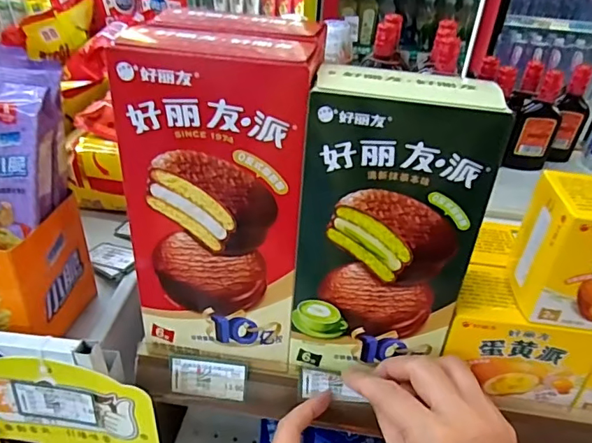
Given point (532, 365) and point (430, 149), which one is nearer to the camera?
point (430, 149)

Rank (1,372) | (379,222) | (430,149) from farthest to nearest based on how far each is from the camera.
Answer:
1. (1,372)
2. (379,222)
3. (430,149)

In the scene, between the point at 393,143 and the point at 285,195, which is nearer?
the point at 393,143

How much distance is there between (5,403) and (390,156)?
0.337m

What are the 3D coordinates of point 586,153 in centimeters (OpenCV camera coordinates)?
(48.1, -11.3, 81.3)

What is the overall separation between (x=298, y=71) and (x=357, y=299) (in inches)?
6.20

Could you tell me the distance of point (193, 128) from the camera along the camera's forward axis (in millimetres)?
292

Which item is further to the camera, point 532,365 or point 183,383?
point 183,383

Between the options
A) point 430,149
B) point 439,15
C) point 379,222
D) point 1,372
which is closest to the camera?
point 430,149

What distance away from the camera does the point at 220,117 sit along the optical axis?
286mm

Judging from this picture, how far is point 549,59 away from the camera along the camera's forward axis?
2131 mm

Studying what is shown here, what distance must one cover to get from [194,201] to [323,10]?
67.42 inches

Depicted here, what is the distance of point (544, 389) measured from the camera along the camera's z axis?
1.208ft

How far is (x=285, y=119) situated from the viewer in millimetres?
284

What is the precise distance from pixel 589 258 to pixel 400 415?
0.152m

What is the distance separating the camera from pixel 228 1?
2018mm

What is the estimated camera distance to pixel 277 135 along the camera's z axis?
0.289 metres

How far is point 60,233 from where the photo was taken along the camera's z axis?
1.290ft

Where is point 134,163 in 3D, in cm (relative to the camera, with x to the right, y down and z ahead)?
(-10.1, -3.6, 31.0)

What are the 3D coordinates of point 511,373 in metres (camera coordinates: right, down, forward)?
(0.160, 0.113, 0.364)

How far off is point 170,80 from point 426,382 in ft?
0.809

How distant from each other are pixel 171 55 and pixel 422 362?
249 mm

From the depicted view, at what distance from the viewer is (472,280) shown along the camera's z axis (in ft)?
1.217
